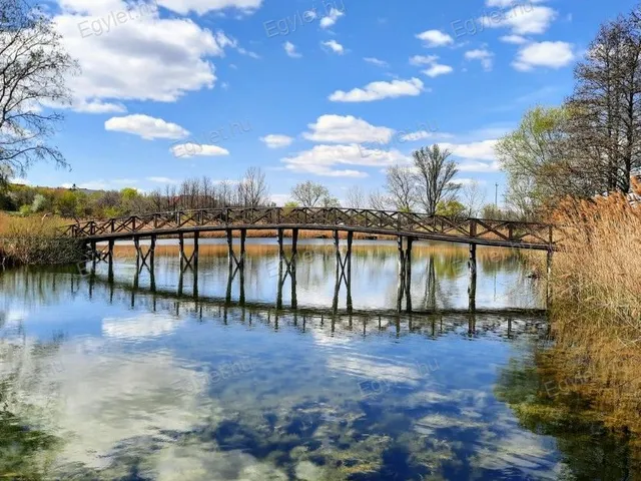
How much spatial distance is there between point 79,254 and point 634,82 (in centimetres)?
2953

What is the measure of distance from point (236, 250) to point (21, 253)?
1780 cm

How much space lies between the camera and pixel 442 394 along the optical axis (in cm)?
817

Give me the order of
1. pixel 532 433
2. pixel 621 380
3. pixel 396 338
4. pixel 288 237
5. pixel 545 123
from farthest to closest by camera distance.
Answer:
pixel 288 237, pixel 545 123, pixel 396 338, pixel 621 380, pixel 532 433

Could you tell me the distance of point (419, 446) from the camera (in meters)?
6.16

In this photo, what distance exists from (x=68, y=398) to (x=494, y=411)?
6332mm

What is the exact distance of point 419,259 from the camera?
3869 centimetres

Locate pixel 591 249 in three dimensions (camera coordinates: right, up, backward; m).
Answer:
(8.28, -0.26, -15.44)

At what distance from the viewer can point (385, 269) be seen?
30.6 meters

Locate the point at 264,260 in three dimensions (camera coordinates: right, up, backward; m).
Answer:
(-3.78, -1.33, -34.38)

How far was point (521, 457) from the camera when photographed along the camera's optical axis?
590 centimetres

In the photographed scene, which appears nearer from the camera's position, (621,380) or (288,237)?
(621,380)

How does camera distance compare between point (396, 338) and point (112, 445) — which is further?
point (396, 338)

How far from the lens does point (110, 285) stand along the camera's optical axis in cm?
2147

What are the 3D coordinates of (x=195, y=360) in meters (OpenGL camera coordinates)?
(-2.46, -2.36, -9.95)

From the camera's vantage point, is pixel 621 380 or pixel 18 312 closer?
pixel 621 380

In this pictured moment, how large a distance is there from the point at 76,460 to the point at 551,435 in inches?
226

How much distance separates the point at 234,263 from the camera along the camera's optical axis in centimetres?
3048

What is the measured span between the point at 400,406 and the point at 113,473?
405 cm

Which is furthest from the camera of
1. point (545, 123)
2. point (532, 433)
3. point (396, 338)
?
point (545, 123)

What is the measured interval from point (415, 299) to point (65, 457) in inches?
592

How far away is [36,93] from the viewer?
24.4 meters

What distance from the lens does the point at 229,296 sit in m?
19.4
